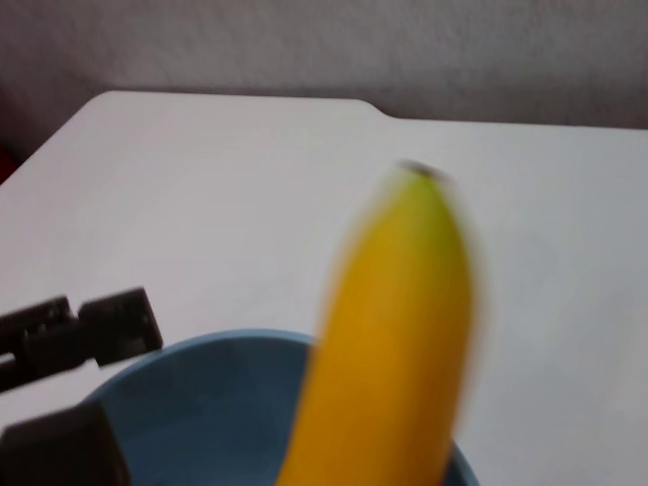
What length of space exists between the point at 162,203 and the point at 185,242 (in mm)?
71

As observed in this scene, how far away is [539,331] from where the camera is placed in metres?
0.347

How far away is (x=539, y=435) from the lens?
309 mm

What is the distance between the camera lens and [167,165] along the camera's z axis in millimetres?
604

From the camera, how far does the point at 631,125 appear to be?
465mm

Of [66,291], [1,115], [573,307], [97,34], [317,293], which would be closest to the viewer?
[573,307]

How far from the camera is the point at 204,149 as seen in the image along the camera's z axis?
0.602 meters

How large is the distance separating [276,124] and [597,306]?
1.146ft

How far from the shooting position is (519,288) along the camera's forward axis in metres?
0.371

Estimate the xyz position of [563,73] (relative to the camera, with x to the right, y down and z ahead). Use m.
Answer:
(0.171, -0.126, 0.455)

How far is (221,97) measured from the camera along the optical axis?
65.8 cm

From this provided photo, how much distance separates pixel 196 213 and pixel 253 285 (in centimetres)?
11.7

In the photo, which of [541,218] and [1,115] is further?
[1,115]

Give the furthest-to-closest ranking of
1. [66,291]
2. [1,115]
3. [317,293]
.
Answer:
[1,115], [66,291], [317,293]

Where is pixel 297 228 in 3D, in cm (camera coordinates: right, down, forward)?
(-2.6, -1.3, 47.6)

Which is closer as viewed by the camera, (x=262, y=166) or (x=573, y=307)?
(x=573, y=307)

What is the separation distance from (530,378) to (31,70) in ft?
2.331

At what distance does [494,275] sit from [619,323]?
7.6cm

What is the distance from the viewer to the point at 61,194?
2.079 feet

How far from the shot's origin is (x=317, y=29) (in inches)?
20.31

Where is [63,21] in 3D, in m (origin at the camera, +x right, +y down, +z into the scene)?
(-0.282, -0.235, 0.652)

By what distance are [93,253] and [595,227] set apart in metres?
0.407

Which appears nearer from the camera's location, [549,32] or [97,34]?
[549,32]
